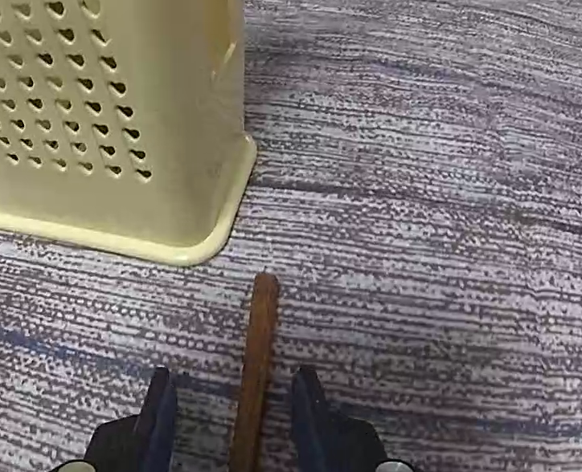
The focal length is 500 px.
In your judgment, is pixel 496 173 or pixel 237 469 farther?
pixel 496 173

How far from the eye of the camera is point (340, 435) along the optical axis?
0.090 meters

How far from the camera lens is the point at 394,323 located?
0.141m

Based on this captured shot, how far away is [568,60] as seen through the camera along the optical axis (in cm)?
23.7

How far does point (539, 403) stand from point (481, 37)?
198 millimetres

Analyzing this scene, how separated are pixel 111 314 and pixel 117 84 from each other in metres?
0.071

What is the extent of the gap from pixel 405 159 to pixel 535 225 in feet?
0.180

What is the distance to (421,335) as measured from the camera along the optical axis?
5.48 inches

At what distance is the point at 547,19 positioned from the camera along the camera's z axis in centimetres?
26.3

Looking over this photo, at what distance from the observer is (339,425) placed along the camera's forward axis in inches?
3.65

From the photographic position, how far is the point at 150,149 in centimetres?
11.6

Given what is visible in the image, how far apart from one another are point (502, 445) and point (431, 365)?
3.1cm

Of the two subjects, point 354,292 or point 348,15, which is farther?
point 348,15

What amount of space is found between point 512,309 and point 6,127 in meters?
0.158

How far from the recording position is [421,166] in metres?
0.181

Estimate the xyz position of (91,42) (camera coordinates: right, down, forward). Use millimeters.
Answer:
(-40, -40, 90)

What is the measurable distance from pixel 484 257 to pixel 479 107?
8.1 cm

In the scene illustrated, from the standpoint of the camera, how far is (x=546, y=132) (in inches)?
7.71

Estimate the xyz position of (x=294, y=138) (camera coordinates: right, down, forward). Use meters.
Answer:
(0.002, -0.037, 0.188)

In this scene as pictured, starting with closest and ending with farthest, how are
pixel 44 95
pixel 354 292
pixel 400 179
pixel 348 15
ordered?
pixel 44 95 → pixel 354 292 → pixel 400 179 → pixel 348 15

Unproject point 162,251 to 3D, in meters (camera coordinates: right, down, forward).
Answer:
(-0.040, 0.005, 0.150)

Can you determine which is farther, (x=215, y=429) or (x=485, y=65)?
(x=485, y=65)

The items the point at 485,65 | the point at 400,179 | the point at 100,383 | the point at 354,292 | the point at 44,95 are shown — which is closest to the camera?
the point at 44,95
